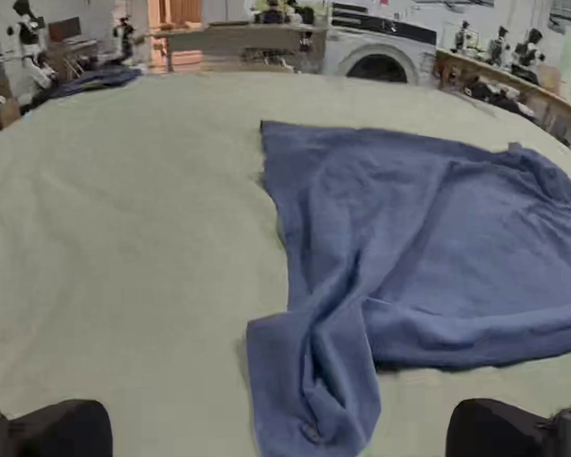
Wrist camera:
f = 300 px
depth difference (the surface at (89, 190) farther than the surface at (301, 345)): 0.150 m
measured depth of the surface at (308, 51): 1.561 m
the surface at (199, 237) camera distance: 0.260 m
